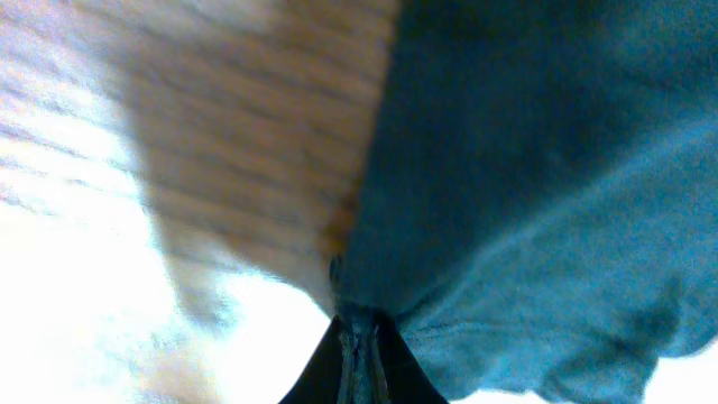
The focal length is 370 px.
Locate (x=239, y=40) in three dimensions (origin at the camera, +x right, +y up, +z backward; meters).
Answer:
(-0.022, 0.029, -0.065)

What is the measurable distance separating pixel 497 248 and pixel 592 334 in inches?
2.38

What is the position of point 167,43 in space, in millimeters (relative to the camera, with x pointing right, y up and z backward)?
(-34, 28, -63)

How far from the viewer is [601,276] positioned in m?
0.106

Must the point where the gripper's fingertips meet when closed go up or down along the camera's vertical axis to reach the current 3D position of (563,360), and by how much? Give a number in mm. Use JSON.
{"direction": "down", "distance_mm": 21}

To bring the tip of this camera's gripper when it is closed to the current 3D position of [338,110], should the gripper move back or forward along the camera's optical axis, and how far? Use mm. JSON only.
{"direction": "back", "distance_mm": 22}

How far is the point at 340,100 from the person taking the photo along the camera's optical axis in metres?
0.072

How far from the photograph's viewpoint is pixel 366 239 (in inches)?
3.47

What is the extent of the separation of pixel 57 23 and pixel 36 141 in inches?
0.88

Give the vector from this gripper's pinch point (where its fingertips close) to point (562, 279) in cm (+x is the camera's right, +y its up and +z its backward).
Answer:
(5.9, 1.2, -0.9)

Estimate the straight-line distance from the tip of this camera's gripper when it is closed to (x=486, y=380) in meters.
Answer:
0.058

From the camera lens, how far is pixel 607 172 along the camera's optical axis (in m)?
0.086

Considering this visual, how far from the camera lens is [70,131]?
67 mm

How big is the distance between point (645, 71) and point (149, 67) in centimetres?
10.0

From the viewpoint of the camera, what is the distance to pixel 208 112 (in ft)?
0.227

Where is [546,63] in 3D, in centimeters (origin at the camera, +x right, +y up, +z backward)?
(3.8, 2.9, -7.5)

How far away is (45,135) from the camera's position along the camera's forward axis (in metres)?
0.066

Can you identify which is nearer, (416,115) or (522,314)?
(416,115)

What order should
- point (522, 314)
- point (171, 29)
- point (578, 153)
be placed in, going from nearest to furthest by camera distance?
point (171, 29) < point (578, 153) < point (522, 314)

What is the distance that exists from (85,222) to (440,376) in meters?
0.106

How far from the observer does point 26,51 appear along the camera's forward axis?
60 millimetres

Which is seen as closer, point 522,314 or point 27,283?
point 27,283

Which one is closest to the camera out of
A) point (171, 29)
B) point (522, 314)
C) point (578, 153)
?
point (171, 29)

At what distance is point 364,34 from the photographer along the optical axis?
67 millimetres
